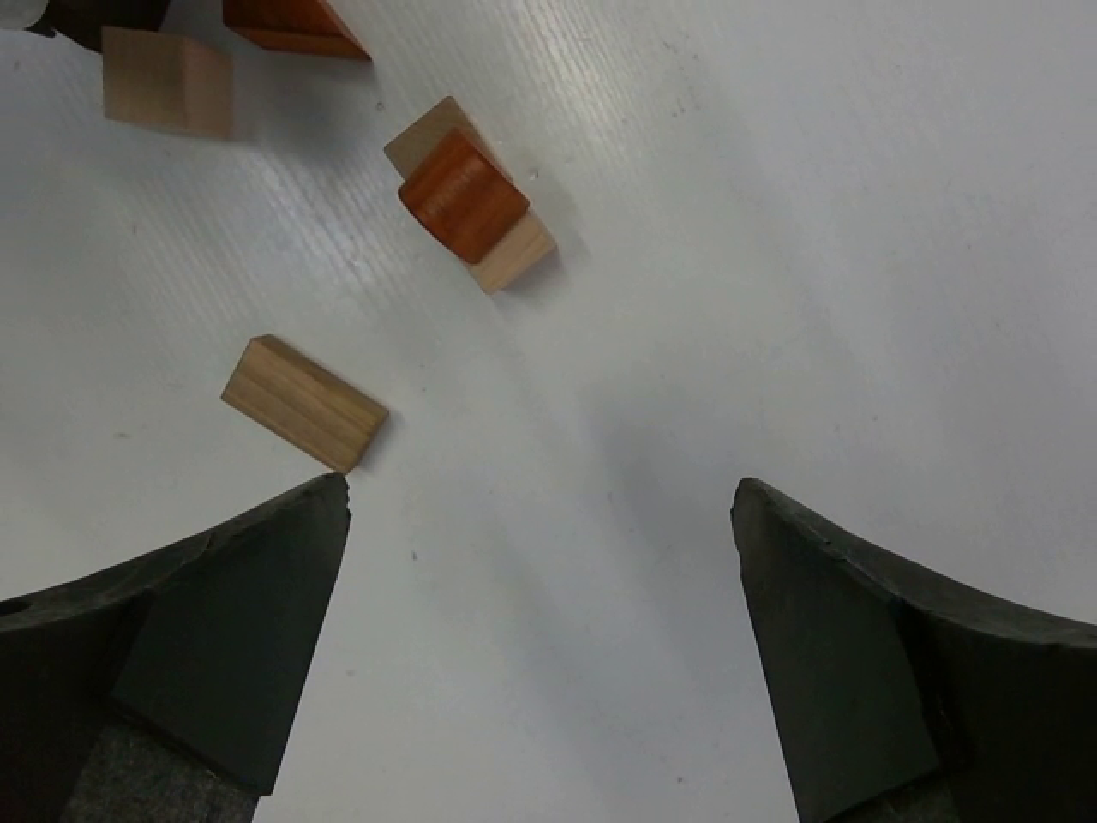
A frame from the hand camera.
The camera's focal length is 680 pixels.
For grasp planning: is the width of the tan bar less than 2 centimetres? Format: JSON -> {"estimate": false}
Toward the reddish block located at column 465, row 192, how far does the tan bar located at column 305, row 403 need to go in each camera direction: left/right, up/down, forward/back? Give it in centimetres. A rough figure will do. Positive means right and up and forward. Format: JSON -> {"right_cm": 7, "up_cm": 7, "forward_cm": -5}
